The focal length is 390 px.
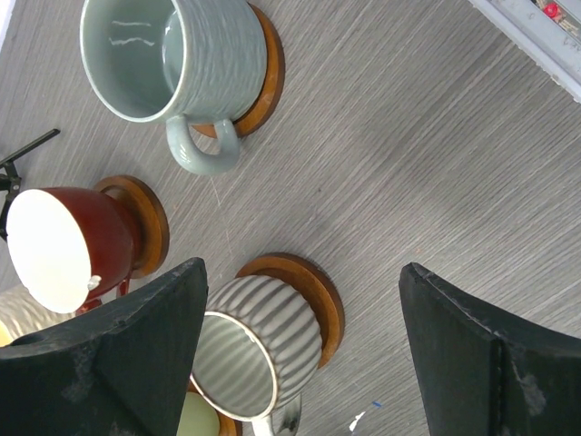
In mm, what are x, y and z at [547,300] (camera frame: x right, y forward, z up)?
(171, 249, -55)

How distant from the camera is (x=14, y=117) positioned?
48.1 centimetres

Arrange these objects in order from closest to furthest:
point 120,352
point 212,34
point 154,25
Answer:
point 120,352
point 212,34
point 154,25

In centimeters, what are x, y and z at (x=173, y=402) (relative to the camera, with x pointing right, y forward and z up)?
(-3.4, 11.6, -5.4)

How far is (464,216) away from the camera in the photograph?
0.264 m

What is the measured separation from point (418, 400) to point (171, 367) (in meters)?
0.260

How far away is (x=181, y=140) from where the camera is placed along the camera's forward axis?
25.9cm

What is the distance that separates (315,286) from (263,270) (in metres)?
0.049

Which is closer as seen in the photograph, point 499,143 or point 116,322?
point 116,322

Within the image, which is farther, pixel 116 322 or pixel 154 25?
pixel 154 25

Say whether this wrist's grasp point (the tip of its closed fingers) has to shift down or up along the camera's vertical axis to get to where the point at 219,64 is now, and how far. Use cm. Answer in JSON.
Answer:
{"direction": "up", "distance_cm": 11.7}

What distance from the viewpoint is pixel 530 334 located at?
0.250 feet

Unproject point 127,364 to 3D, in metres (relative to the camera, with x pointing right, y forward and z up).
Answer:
(-0.035, 0.086, -0.032)

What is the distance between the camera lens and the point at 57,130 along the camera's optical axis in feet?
1.459

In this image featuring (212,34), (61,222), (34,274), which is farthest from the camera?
(34,274)

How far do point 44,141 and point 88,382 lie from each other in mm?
466

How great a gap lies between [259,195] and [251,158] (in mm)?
32

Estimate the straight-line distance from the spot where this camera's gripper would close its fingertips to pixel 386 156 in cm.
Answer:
16.1

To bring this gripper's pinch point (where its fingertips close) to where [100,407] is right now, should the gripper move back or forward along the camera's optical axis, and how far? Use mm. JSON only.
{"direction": "back", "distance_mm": 74}

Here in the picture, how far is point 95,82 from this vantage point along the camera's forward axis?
269 mm

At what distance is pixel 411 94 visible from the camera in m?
0.265

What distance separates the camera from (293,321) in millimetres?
281

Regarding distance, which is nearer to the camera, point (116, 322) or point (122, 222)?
point (116, 322)

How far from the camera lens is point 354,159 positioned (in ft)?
0.963

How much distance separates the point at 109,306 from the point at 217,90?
0.640ft

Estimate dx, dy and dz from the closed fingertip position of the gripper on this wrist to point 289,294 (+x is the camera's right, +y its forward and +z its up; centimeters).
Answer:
(-0.5, 14.5, -3.8)

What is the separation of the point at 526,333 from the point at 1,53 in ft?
1.916
